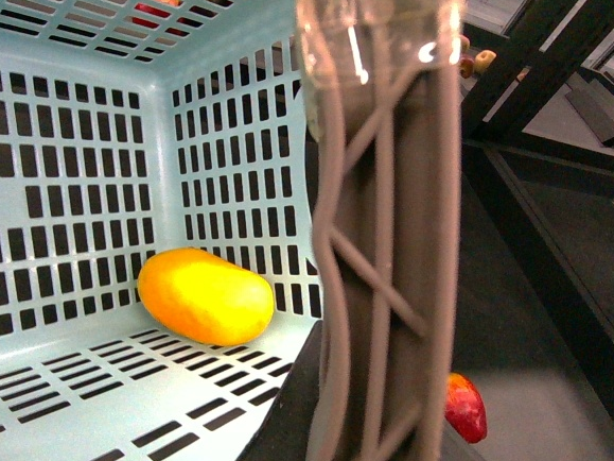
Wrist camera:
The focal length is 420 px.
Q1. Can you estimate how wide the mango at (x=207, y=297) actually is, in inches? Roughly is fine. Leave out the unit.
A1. 2

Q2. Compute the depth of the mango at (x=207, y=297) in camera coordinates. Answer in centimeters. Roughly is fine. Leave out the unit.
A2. 28

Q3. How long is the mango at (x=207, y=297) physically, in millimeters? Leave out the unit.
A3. 100

